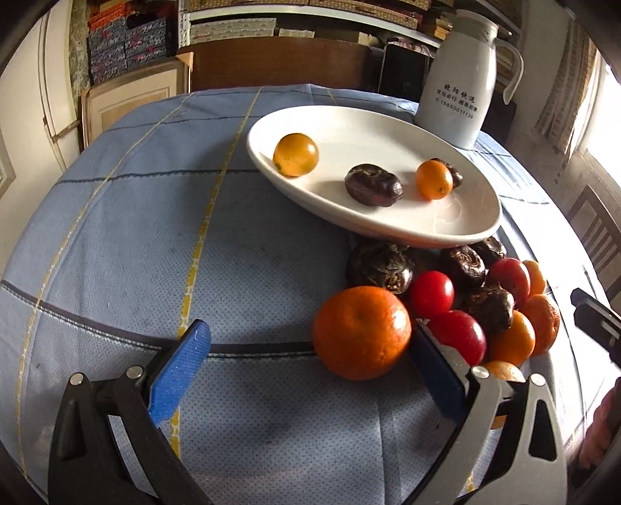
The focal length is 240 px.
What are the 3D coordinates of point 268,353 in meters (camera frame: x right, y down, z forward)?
(-0.020, 0.050, 0.115)

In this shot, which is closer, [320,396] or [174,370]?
[174,370]

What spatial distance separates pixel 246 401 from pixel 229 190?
162mm

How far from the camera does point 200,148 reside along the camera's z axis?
0.240 meters

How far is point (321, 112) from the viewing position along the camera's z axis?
0.878 feet

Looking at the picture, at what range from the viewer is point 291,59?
0.799m

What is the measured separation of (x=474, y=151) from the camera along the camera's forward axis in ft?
1.215

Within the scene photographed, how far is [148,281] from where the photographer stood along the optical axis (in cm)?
13.1

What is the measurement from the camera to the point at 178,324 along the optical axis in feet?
0.384

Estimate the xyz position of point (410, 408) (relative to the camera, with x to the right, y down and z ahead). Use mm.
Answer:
(55, 82, 100)

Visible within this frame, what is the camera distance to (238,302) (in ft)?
0.431

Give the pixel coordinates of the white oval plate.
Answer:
[458, 229]

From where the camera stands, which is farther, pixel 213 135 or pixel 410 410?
pixel 213 135

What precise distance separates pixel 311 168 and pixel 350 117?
16.1 cm

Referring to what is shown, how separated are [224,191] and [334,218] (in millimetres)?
107

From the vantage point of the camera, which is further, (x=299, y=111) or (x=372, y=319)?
(x=299, y=111)

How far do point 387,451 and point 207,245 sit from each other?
0.166 m

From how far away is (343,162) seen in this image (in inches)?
8.97
